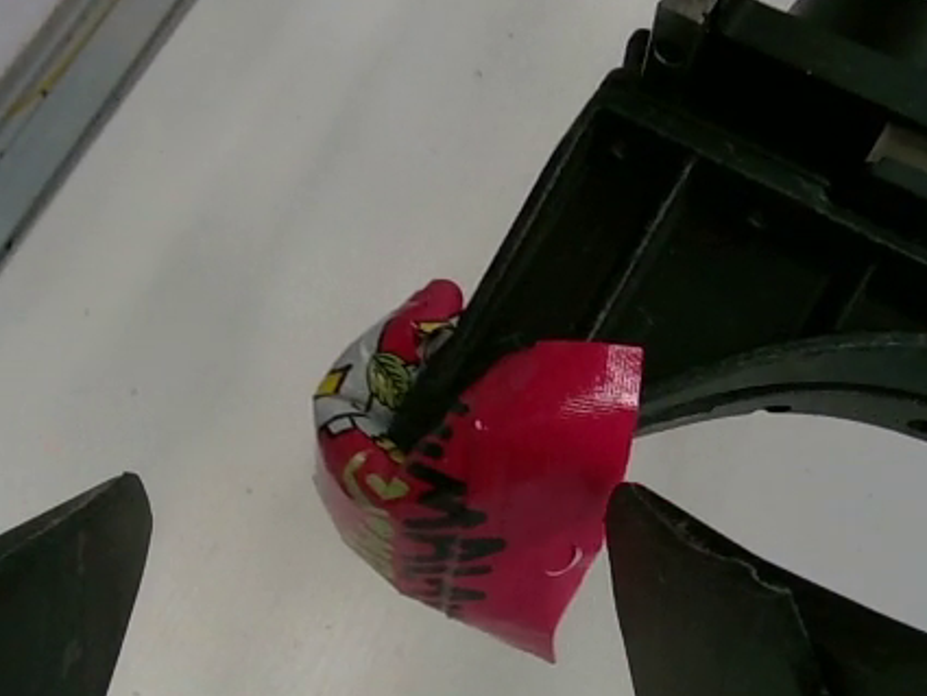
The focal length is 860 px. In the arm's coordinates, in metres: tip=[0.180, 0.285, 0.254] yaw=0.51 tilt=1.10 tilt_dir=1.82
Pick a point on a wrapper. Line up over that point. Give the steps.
Wrapper: at (474, 472)
Spot straight below the gripper: (344, 505)
Error right in the image ≈ 0.017 m
Error up in the image ≈ 0.006 m
Image right, in the arm's axes = (cos(yaw), sin(yaw)) = (cos(0.51), sin(0.51)) = (0.873, 0.488)
Image up, in the arm's axes = (-sin(yaw), cos(yaw)) = (-0.488, 0.873)
Move = error right · image right + error up · image up = 0.017 · (0.873, 0.488) + 0.006 · (-0.488, 0.873) = (0.012, 0.014) m
Goal = tip + move = (0.180, 0.285) + (0.012, 0.014) = (0.192, 0.299) m
Length of the move = √(0.012² + 0.014²) = 0.018 m
Lined up before moving (within 0.02 m)? 0.018 < 0.02, so yes
